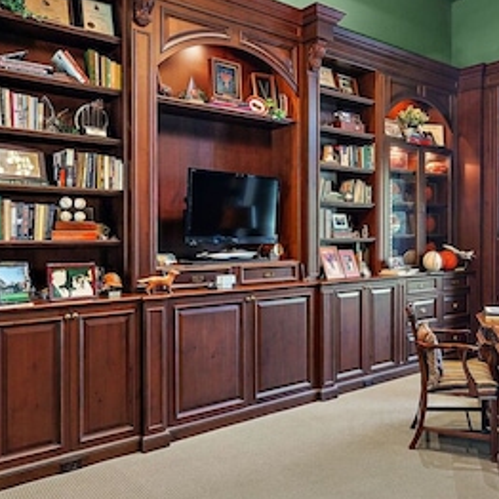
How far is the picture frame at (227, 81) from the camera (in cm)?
443.9
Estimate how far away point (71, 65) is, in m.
3.498
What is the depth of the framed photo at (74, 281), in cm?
345.9
